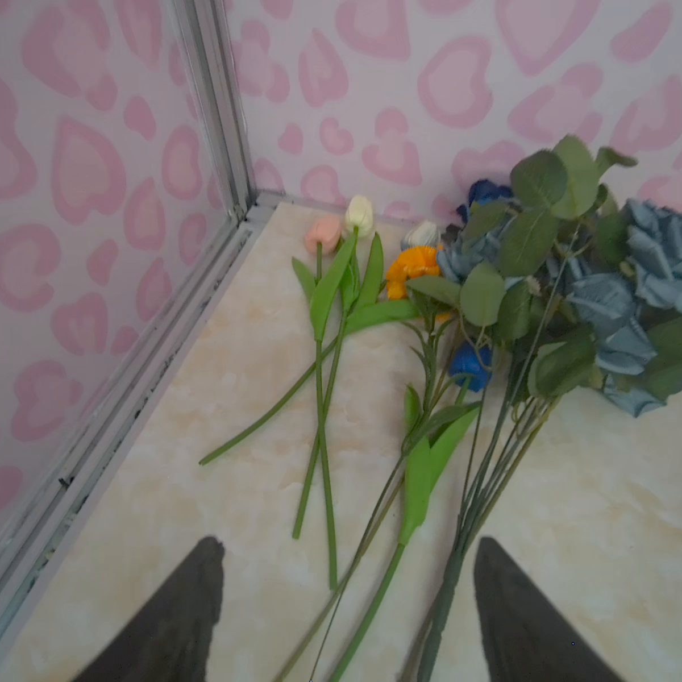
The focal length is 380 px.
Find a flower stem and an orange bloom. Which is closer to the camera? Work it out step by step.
Flower stem: pixel (394, 562), depth ≈ 24.8 cm
Orange bloom: pixel (417, 263), depth ≈ 33.9 cm
Depths: 24.8 < 33.9
Closer to the camera: flower stem
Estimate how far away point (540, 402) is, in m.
0.272
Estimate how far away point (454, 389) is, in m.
0.325
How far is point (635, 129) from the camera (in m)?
0.337
